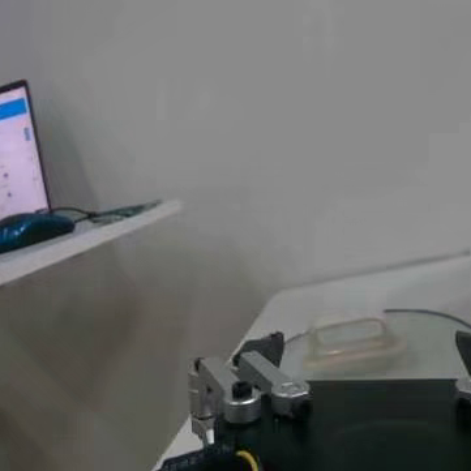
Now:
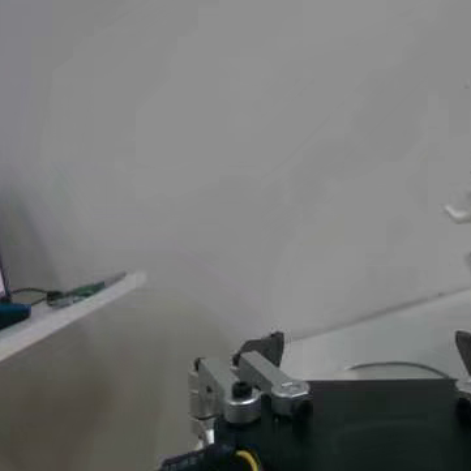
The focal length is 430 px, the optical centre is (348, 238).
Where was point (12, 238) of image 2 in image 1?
[55, 158]
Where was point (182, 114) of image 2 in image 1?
[225, 45]
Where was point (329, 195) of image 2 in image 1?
[366, 141]
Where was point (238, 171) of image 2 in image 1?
[277, 109]
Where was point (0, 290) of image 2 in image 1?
[44, 206]
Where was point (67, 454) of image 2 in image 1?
[98, 367]
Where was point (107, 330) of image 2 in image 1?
[140, 256]
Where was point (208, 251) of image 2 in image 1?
[241, 187]
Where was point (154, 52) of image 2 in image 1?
out of view
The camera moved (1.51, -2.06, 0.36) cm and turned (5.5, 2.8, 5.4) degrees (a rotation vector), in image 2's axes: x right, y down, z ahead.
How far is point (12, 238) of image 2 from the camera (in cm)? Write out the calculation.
In image 1: (55, 158)
Lens distortion: too large to triangulate
Depth ≈ 77.9 cm
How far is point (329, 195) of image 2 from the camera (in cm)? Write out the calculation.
In image 1: (366, 141)
Lens distortion: small
Corrected for the turn = (366, 141) rotated by (-5.5, -2.8, -5.4) degrees = (338, 183)
Disparity in y = 183 - 195 = -12 px
Pixels from centre = 183 - 238 = -55 px
Depth = (focal length · move down - pixels from centre · move ahead) / disparity = (430 · (-2.06) - (-55) · 0.36) / (-12) = (-885.8 - (-19.8)) / (-12) = -866 / (-12) = 72.2 cm
